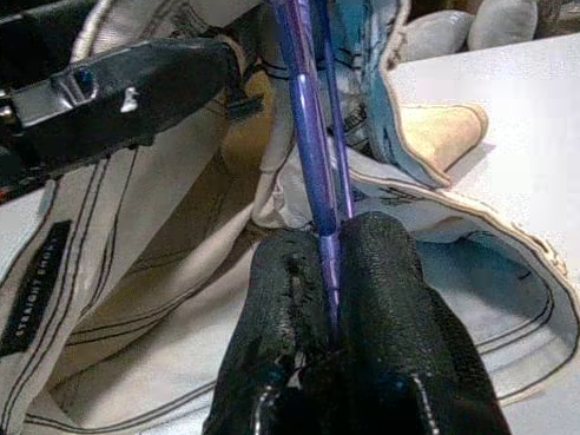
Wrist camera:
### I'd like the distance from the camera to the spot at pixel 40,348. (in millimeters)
The spot at pixel 40,348 sits about 218 millimeters away.

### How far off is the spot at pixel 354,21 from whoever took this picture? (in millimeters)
Roughly 180 millimeters.

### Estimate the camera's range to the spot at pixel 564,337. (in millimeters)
About 233 millimeters from the camera.

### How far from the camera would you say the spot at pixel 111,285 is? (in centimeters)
I'd say 23.7 centimeters.

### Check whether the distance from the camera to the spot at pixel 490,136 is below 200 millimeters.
no

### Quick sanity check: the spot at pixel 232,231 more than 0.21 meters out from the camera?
yes

